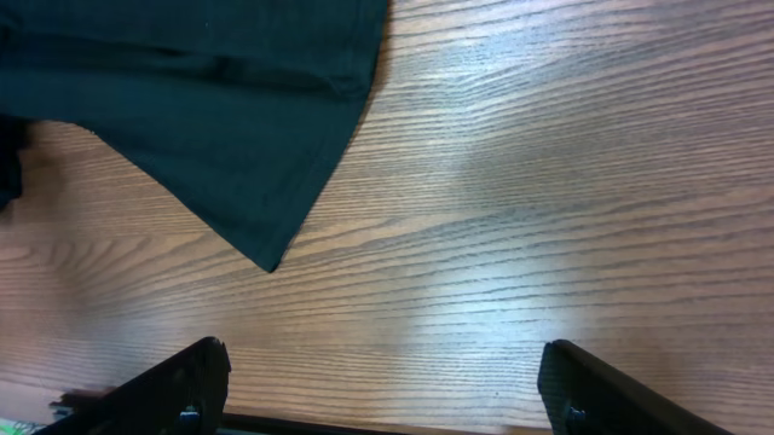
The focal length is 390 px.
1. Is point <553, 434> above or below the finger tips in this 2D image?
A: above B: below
B
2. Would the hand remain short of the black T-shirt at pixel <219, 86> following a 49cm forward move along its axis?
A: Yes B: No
B
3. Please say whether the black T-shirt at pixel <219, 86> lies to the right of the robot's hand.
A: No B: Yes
A
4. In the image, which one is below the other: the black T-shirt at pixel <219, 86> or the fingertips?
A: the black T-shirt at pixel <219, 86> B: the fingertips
B
